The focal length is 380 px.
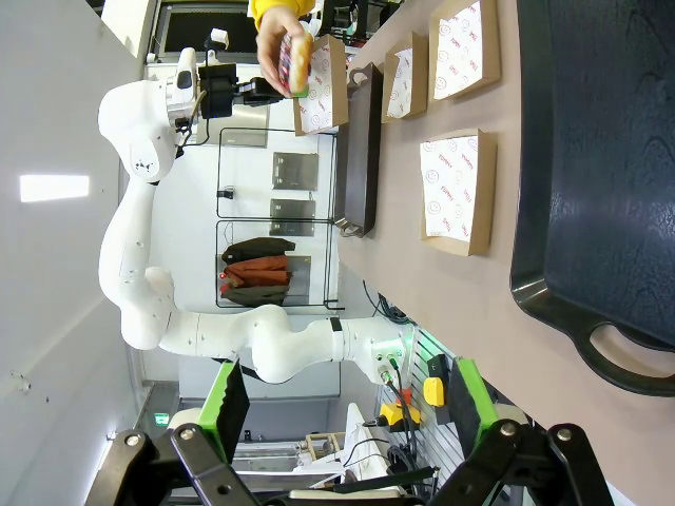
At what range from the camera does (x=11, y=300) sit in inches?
66.24

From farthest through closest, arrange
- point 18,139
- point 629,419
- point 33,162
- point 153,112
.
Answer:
point 33,162
point 18,139
point 153,112
point 629,419

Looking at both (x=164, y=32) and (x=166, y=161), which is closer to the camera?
(x=166, y=161)

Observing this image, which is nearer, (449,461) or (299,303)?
(449,461)

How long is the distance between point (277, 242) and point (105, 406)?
2501 mm

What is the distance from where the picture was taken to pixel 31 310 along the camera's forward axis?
1.909 meters

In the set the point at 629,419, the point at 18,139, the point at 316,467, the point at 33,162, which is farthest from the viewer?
the point at 33,162

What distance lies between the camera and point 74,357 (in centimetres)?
249.1

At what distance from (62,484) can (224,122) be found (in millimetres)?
3869

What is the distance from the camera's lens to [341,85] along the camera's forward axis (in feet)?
1.756

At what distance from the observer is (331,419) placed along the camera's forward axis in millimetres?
4753

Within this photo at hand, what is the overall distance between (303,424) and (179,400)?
1.640 meters

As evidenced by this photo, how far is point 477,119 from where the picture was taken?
432mm

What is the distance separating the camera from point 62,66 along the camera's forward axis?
1.999 metres

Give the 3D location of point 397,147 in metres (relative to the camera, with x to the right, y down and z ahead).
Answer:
(0.109, -0.214, 0.687)

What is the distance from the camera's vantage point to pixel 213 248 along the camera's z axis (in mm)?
4136

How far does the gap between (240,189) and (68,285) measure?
86.03 inches

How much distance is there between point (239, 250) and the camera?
3.982 m

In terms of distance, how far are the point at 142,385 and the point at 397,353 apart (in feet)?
13.944

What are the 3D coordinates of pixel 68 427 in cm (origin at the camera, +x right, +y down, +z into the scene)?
(-208.2, 127.6, 222.0)

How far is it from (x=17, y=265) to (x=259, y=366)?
6.602 ft

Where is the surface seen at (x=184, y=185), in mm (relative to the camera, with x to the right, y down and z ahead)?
(-1721, -855, 3975)

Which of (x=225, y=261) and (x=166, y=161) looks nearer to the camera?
(x=166, y=161)
